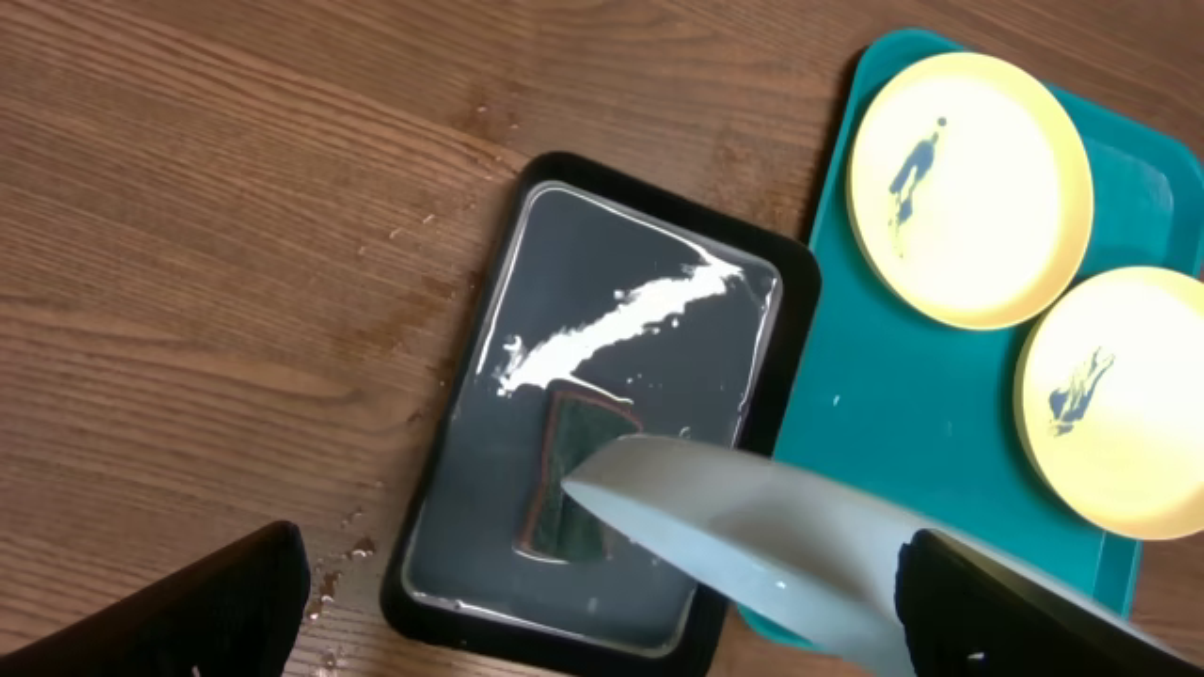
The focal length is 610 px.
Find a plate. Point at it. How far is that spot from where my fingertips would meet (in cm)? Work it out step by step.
Where the fingertips would meet: at (597, 556), depth ~ 9.5 cm
Plate: at (971, 200), depth ~ 42.0 cm
Ahead = object depth - fingertip depth = 42.0 - 9.5 = 32.5 cm
Right of the fingertips ~ 25.6 cm
Down from the fingertips ~ -13.1 cm
Straight-line distance = sqrt(ahead**2 + right**2 + down**2) = sqrt(32.5**2 + 25.6**2 + (-13.1)**2) = 43.4 cm
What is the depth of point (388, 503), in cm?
34.5
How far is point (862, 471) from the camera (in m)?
0.400
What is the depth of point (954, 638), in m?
0.081
